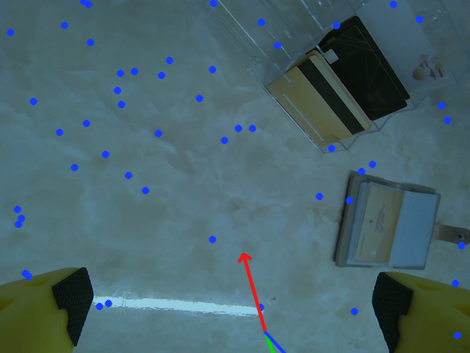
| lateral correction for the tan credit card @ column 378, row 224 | right 17.1 centimeters |
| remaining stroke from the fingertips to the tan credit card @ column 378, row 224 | 21.0 centimeters |
